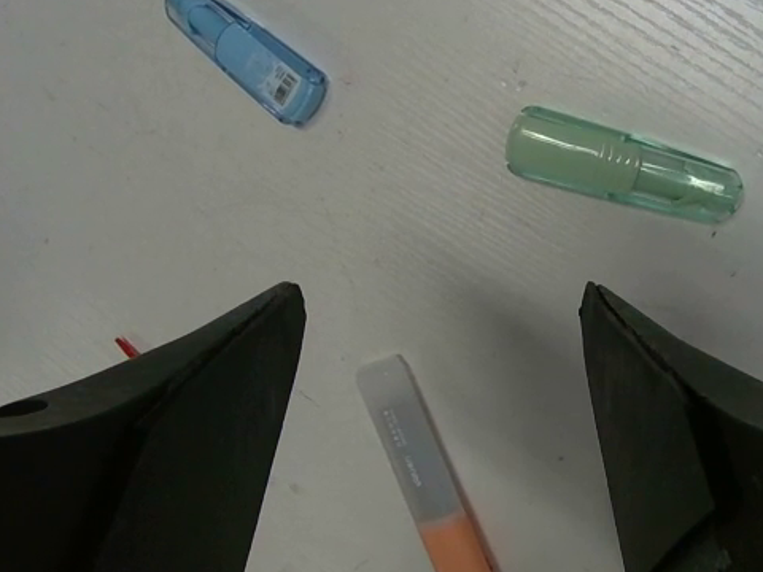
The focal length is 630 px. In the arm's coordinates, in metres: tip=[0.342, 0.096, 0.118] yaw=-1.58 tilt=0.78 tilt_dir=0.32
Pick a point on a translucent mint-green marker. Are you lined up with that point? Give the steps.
Translucent mint-green marker: at (623, 166)
Where the gripper would land, going straight down: (534, 232)
Offset right in the picture ≈ 0.035 m
Offset up in the picture ≈ 0.028 m
Picture right, in the arm's axes = (cos(yaw), sin(yaw)) = (cos(-1.58), sin(-1.58)) = (-0.009, -1.000)
Picture up, in the arm's axes = (-sin(yaw), cos(yaw)) = (1.000, -0.009)
Move = offset right × picture right + offset up × picture up = 0.035 × (-0.009, -1.000) + 0.028 × (1.000, -0.009) = (0.028, -0.035) m
New position = tip + move = (0.342, 0.096) + (0.028, -0.035) = (0.370, 0.061) m
Distance to move = √(0.028² + (-0.035)²) = 0.045 m
Lined up (within 0.02 m)? 0.045 ≥ 0.02, so no
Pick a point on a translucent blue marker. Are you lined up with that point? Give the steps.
Translucent blue marker: at (245, 73)
Where the gripper would land, going straight down: (534, 232)
Offset right in the picture ≈ -0.123 m
Offset up in the picture ≈ 0.063 m
Picture right, in the arm's axes = (cos(yaw), sin(yaw)) = (cos(-1.58), sin(-1.58)) = (-0.009, -1.000)
Picture up, in the arm's axes = (-sin(yaw), cos(yaw)) = (1.000, -0.009)
Move = offset right × picture right + offset up × picture up = -0.123 × (-0.009, -1.000) + 0.063 × (1.000, -0.009) = (0.064, 0.122) m
New position = tip + move = (0.342, 0.096) + (0.064, 0.122) = (0.406, 0.218) m
Distance to move = √(0.064² + 0.122²) = 0.138 m
Lined up (within 0.02 m)? 0.138 ≥ 0.02, so no
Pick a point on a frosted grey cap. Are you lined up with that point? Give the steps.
Frosted grey cap: at (428, 475)
Where the gripper would land, going straight down: (534, 232)
Offset right in the picture ≈ -0.042 m
Offset up in the picture ≈ -0.110 m
Picture right, in the arm's axes = (cos(yaw), sin(yaw)) = (cos(-1.58), sin(-1.58)) = (-0.009, -1.000)
Picture up, in the arm's axes = (-sin(yaw), cos(yaw)) = (1.000, -0.009)
Move = offset right × picture right + offset up × picture up = -0.042 × (-0.009, -1.000) + (-0.110) × (1.000, -0.009) = (-0.110, 0.043) m
New position = tip + move = (0.342, 0.096) + (-0.110, 0.043) = (0.232, 0.139) m
Distance to move = √((-0.110)² + 0.043²) = 0.118 m
Lined up (within 0.02 m)? 0.118 ≥ 0.02, so no
